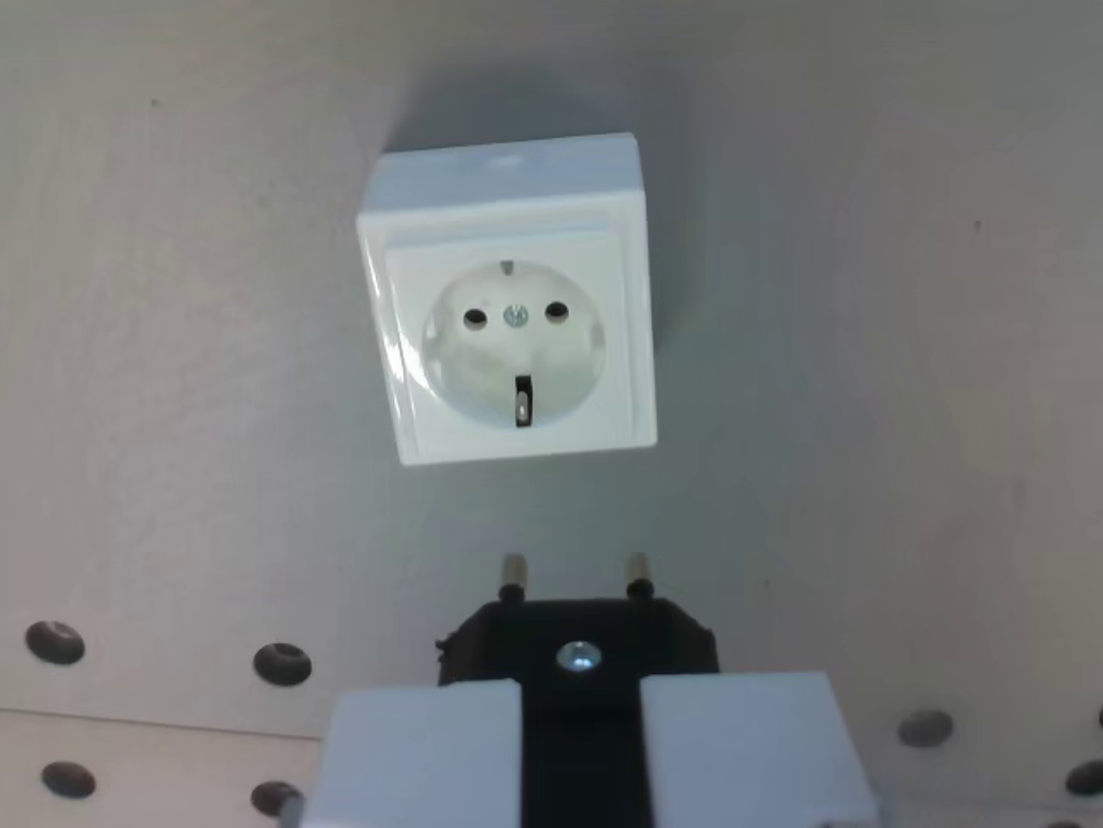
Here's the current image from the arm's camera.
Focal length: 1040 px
**Question:** Where along the depth axis is the white socket at x=507, y=249, counting from the camera in metres? Number only.
**Answer:** 0.216

**Question:** Width of the white socket at x=507, y=249 please. Measure in metres. Number only.
**Answer:** 0.059

